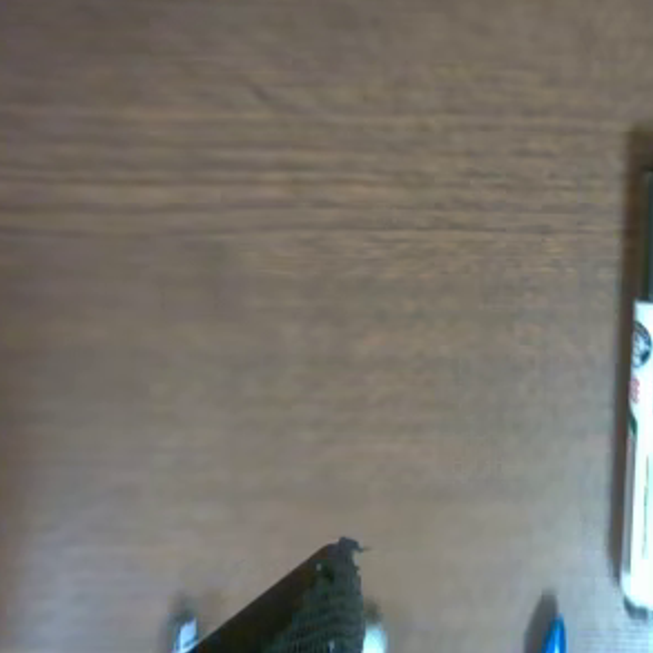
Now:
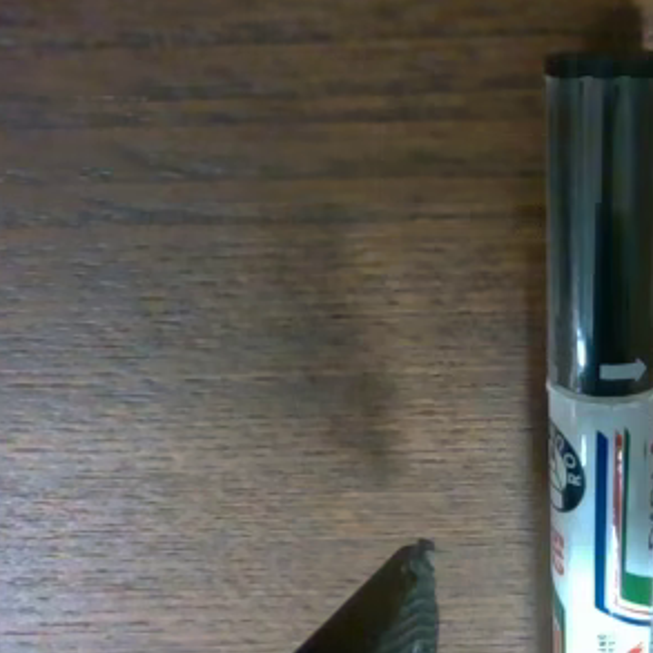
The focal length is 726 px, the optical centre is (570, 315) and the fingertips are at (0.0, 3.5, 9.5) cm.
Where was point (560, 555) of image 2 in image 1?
[636, 390]
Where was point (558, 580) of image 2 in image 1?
[633, 405]
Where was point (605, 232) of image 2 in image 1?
out of view
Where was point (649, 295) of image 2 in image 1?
out of view
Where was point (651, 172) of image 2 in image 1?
out of view
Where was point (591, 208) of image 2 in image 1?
out of view
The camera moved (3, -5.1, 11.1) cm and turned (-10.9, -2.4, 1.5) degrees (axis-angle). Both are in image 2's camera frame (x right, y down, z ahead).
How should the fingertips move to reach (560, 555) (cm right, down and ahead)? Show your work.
Same point in image 1: (636, 390)
Lens distortion: small
With the camera's turn undone = (636, 390) rotated by (10.9, 2.4, -1.5) degrees = (667, 249)
Shift in y = 249 - 555 = -306 px
Pixels from centre = 249 - 315 = -66 px
Depth = (focal length * move down - pixels from centre * move ahead) / shift = (726 * (-5.1) - (-66) * 11.1) / (-306) = (-3702.6 - (-732.6)) / (-306) = -2970 / (-306) = 9.7 cm
Right of the camera = (x - centre x) * depth / focal length = (560 - 570) * 9.7 / 726 = -0.1 cm
Down from the camera = (y - centre y) * depth / focal length = (555 - 315) * 9.7 / 726 = 3.2 cm
From the fingertips = (right, down, depth) - fingertips = (-0.1, 3.2, 9.7) - (0.0, 3.5, 9.5) = (-0.1, -0.3, 0.2) cm
Would closing now pinch that exact spot? yes
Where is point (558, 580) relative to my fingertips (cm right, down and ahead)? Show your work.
Same point in image 1: (633, 405)
Lens distortion: small
With the camera's turn undone = (633, 405) rotated by (10.9, 2.4, -1.5) degrees = (664, 264)
Shift in y = 264 - 580 = -316 px
Pixels from centre = 264 - 315 = -51 px
Depth = (focal length * move down - pixels from centre * move ahead) / shift = (726 * (-5.1) - (-51) * 11.1) / (-316) = (-3702.6 - (-566.1)) / (-316) = -3136.5 / (-316) = 9.9 cm
Right of the camera = (x - centre x) * depth / focal length = (558 - 570) * 9.9 / 726 = -0.2 cm
Down from the camera = (y - centre y) * depth / focal length = (580 - 315) * 9.9 / 726 = 3.6 cm
From the fingertips = (right, down, depth) - fingertips = (-0.2, 3.6, 9.9) - (0.0, 3.5, 9.5) = (-0.2, 0.1, 0.4) cm
Would closing now pinch that exact spot? yes
